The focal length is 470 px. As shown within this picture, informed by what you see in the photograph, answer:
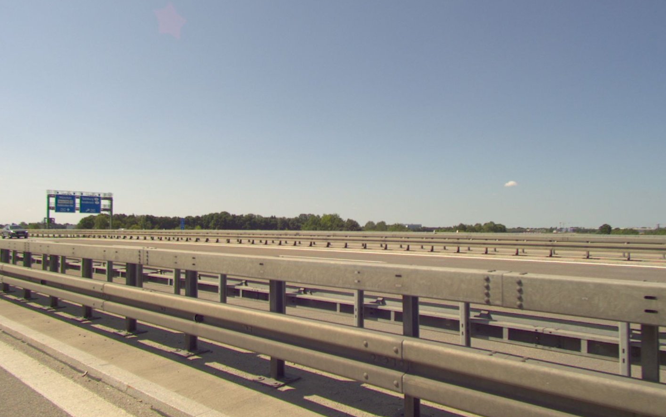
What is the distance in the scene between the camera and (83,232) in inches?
2148

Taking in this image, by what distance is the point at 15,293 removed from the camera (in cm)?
904

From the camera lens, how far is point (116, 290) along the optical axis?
12042mm

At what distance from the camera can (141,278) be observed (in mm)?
8927

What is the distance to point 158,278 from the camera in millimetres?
8625

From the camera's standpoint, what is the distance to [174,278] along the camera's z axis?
8.21m

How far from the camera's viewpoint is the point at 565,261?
18196 millimetres

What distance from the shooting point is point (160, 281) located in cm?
897

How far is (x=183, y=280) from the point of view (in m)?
8.04
